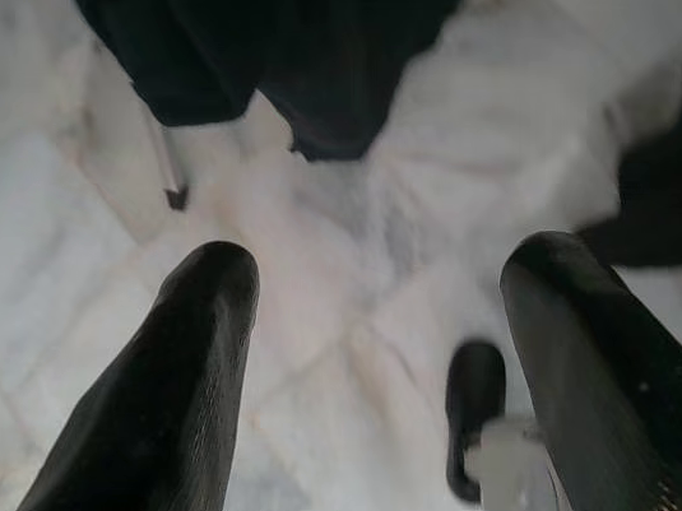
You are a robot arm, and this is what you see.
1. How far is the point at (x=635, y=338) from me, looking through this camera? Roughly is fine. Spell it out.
three inches
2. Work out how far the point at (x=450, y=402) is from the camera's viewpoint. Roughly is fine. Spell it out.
twenty-three inches
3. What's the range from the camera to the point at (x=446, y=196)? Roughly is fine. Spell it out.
twenty-four inches
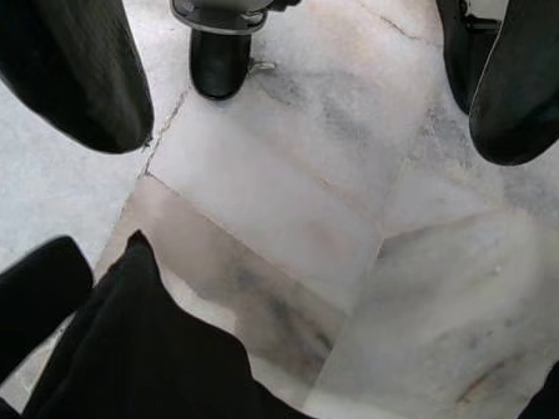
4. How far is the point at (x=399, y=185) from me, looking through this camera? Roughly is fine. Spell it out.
twenty-four inches
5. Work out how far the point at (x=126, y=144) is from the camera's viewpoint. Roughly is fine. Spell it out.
four inches
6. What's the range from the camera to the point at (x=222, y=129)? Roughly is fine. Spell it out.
twenty-three inches
